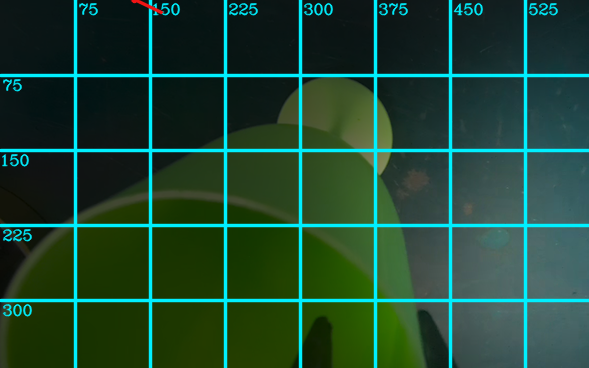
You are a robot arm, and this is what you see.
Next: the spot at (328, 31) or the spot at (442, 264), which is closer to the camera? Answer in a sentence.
The closer one is the spot at (328, 31).

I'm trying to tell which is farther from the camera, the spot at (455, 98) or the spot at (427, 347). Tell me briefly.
The spot at (455, 98).

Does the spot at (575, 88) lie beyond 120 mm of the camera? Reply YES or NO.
YES.

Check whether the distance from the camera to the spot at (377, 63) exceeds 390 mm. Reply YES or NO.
NO.

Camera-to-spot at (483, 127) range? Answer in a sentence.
It's about 206 mm away.

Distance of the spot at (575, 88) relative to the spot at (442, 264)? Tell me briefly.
Looks like 141 mm.

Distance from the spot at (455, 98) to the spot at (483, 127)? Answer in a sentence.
The distance is about 26 mm.

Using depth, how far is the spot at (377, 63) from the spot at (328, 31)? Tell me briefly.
roughly 36 mm

